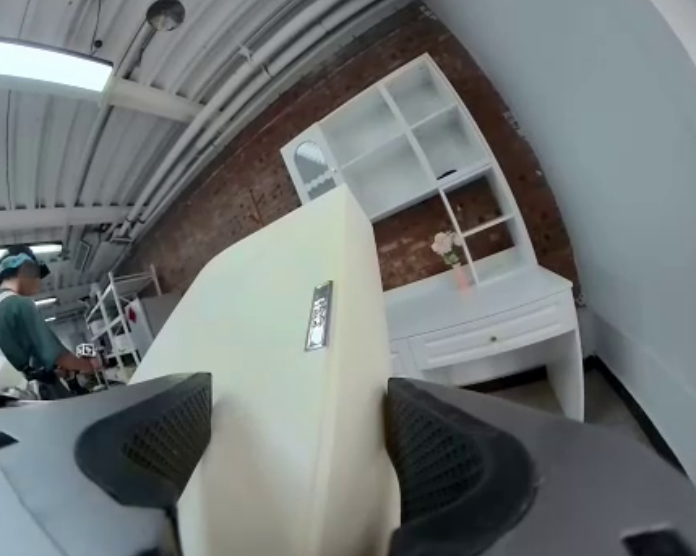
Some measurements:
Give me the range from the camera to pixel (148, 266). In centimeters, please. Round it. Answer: About 286cm
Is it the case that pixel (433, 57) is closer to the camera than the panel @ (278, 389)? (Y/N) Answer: N
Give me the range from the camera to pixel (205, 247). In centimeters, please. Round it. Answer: About 226cm
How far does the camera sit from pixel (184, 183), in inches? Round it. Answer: About 87in
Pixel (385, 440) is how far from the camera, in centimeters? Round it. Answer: About 9cm
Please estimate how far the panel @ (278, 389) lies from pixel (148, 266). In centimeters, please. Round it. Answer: About 399cm
